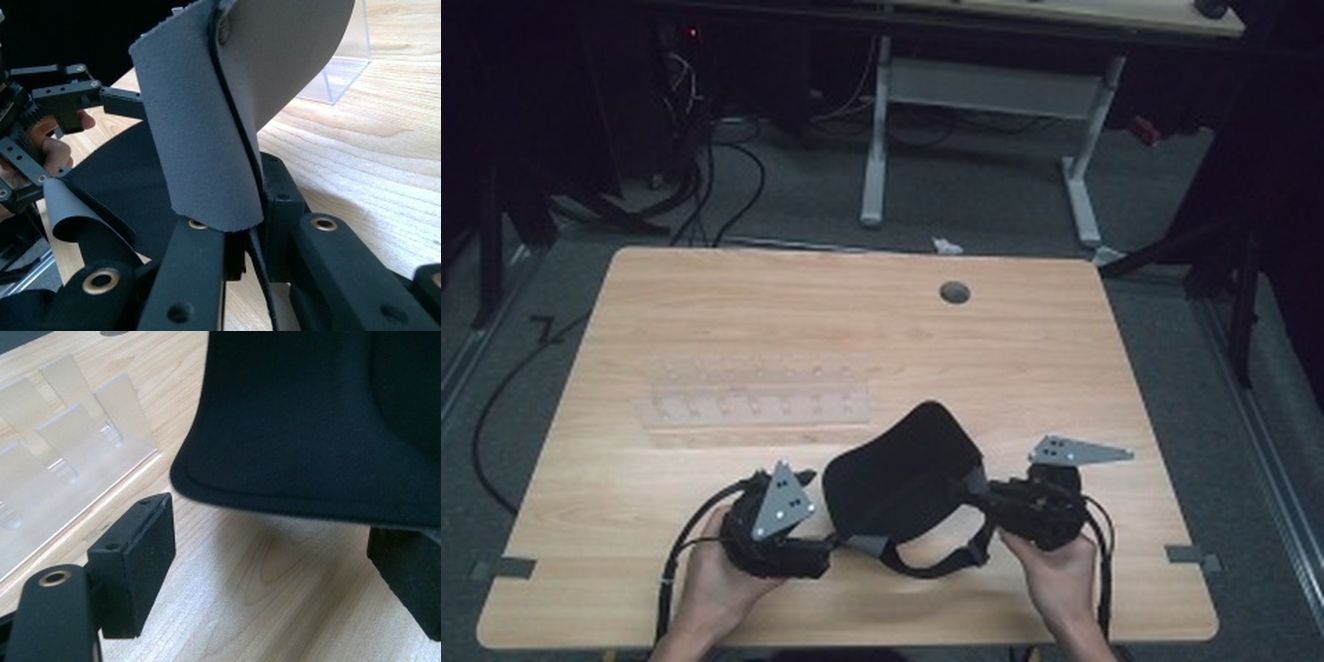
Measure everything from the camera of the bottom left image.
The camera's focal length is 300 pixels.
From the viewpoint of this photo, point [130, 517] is 87 millimeters away.
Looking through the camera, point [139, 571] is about 77 millimeters away.
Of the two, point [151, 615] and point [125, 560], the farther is point [151, 615].
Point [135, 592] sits 74 millimeters from the camera.
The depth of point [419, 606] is 82 millimeters.
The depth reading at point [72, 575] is 67 millimeters.
